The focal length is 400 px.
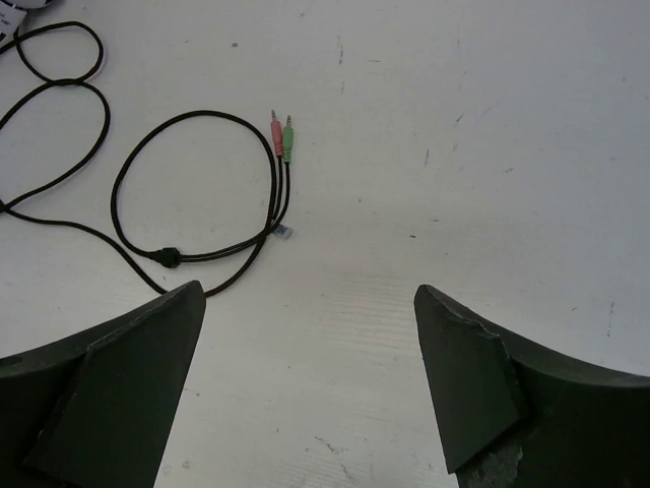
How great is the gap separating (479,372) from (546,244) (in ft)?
0.748

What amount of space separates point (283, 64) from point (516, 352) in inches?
14.14

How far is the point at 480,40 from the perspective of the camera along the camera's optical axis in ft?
1.128

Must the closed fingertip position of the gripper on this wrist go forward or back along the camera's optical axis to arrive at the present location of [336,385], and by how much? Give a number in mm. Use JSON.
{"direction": "forward", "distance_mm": 131}

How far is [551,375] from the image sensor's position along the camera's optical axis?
0.069 meters

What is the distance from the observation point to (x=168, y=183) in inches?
14.11

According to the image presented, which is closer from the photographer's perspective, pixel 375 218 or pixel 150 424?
pixel 150 424

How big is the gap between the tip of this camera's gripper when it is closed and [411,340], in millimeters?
155

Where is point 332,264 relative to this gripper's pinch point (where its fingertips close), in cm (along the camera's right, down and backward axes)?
(1.2, -0.5, -15.8)

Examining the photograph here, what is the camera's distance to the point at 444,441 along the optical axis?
0.118 metres

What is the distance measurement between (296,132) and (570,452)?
1.061 ft

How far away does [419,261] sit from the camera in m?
0.296

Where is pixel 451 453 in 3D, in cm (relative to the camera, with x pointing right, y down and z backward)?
(3.6, 5.8, -11.2)

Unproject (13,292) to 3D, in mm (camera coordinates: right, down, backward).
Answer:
(-281, 38, -354)

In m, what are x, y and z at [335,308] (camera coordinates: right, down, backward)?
(0.008, 0.044, -0.297)

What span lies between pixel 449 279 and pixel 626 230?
0.127m

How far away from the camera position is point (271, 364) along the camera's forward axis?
0.962 ft

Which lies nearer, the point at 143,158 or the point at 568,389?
the point at 568,389

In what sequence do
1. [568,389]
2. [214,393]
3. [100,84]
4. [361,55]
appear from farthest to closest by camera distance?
1. [100,84]
2. [361,55]
3. [214,393]
4. [568,389]

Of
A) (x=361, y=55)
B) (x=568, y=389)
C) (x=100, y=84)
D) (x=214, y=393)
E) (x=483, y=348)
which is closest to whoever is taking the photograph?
(x=568, y=389)

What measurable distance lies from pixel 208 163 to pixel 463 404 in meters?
0.314

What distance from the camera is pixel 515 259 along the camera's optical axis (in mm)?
284

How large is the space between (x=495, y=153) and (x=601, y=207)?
0.278ft

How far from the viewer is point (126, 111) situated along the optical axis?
39.4 centimetres

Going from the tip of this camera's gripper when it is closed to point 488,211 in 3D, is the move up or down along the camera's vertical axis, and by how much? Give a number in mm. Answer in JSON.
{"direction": "up", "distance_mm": 45}

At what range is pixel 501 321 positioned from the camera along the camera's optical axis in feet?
0.896

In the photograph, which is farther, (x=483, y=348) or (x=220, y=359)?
(x=220, y=359)
